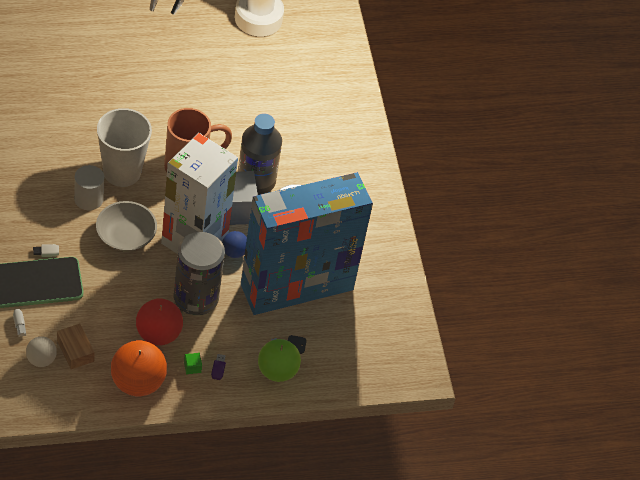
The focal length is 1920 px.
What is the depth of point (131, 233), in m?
2.842
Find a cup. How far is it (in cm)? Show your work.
Position in the image: (123, 145)
Edge pixels: (124, 108), (124, 186)
Size in the image = 186 − 108 = 78 px
Actual size ≈ 11.9 cm
Depth = focal length × actual size ÷ size in the image = 1920 × 11.9 ÷ 78 = 292.9 cm
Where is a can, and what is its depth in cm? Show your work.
Position in the image: (198, 273)
Edge pixels: (176, 270), (221, 276)
Size in the image = √((221 − 176)² + (276 − 270)²) = 45 px
Actual size ≈ 6.5 cm
Depth = focal length × actual size ÷ size in the image = 1920 × 6.5 ÷ 45 = 277.3 cm
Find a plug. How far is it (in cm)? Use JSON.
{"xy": [218, 367], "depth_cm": 271.7}
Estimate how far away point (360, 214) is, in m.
2.673
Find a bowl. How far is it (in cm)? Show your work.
Position in the image: (126, 226)
Edge pixels: (96, 226), (156, 226)
Size in the image = 156 − 96 = 60 px
Actual size ≈ 8.8 cm
Depth = focal length × actual size ÷ size in the image = 1920 × 8.8 ÷ 60 = 281.6 cm
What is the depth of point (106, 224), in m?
2.840
